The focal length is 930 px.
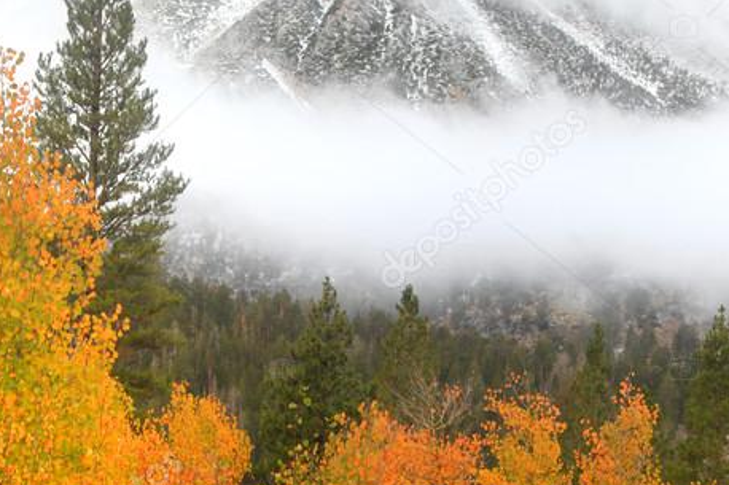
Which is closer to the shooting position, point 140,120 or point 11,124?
point 11,124

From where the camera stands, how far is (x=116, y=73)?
133 ft

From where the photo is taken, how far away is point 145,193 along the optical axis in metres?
38.2

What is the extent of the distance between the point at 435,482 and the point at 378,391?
1424 centimetres

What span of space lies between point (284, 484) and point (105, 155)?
27985mm

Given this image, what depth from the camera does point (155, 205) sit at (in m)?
38.2

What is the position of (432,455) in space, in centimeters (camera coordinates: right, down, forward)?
(335, 1053, 4525)

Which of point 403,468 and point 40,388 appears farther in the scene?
point 403,468

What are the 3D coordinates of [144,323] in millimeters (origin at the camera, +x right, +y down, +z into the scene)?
(-8653, 3237, 36848)

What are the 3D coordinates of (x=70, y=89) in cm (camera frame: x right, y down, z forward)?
(-1231, -637, 3993)

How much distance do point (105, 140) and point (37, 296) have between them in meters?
24.7

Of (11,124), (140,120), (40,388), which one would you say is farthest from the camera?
(140,120)

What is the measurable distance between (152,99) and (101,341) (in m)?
26.2

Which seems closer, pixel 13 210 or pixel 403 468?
pixel 13 210

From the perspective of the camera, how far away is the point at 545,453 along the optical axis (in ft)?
145

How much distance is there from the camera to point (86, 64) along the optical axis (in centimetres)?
4037

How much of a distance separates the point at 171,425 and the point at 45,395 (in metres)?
38.4

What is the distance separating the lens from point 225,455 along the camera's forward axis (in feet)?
171

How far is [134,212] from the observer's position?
3767 centimetres

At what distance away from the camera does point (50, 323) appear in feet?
49.8

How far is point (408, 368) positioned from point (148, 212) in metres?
22.6

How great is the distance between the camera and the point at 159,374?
36.5m

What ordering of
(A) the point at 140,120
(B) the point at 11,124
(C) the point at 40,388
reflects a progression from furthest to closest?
(A) the point at 140,120, (B) the point at 11,124, (C) the point at 40,388
